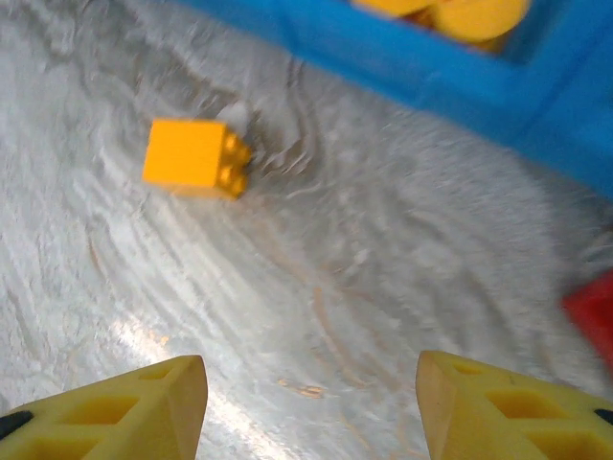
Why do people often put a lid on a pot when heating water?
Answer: A lid traps heat and steam, so the water boils sooner.
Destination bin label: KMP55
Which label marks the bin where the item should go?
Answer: The item should go in the bin labelled KMP55.
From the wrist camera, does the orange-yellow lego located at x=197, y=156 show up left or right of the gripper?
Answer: left
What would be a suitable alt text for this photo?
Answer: A yellow-orange toy brick lies on a grey marbled surface near a blue container, with two yellow gripper fingers in the foreground.
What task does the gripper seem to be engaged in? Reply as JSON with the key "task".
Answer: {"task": "picking up a toy brick, likely to put it in the bin"}
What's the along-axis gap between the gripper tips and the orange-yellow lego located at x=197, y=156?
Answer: 10.5 cm
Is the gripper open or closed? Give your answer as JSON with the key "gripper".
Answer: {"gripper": "open"}
